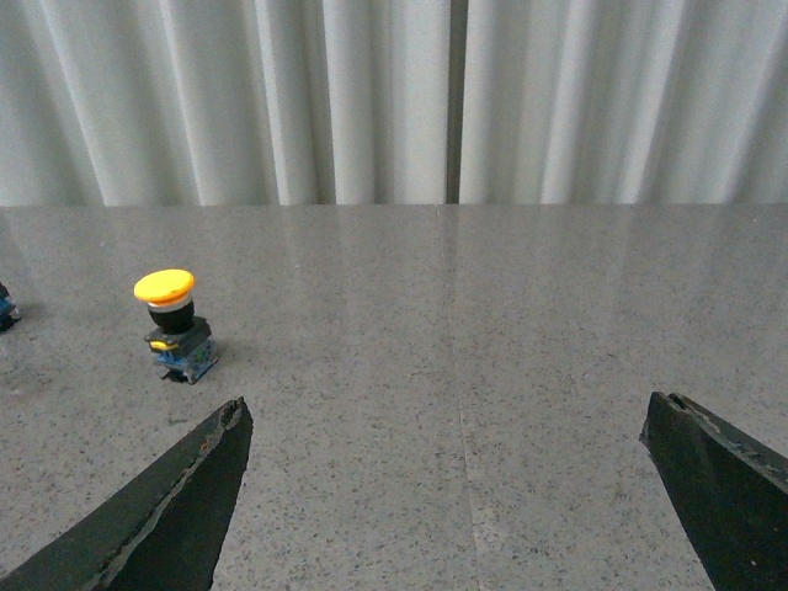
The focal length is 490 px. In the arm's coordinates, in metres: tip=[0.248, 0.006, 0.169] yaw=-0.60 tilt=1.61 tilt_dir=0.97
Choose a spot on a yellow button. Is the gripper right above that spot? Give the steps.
Yellow button: at (174, 323)
Where the gripper would land: below the image
Gap right in the image ≈ -0.161 m
Gap up in the image ≈ 0.209 m
Image right, in the arm's axes = (cos(yaw), sin(yaw)) = (cos(-0.60), sin(-0.60)) = (0.825, -0.565)
Image up, in the arm's axes = (-sin(yaw), cos(yaw)) = (0.565, 0.825)
Move = gap right × image right + gap up × image up = -0.161 × (0.825, -0.565) + 0.209 × (0.565, 0.825) = (-0.015, 0.263) m
New position = tip + move = (0.248, 0.006) + (-0.015, 0.263) = (0.233, 0.269) m
Distance to move = √((-0.015)² + 0.263²) = 0.263 m
Lined up (within 0.02 m)? 0.263 ≥ 0.02, so no
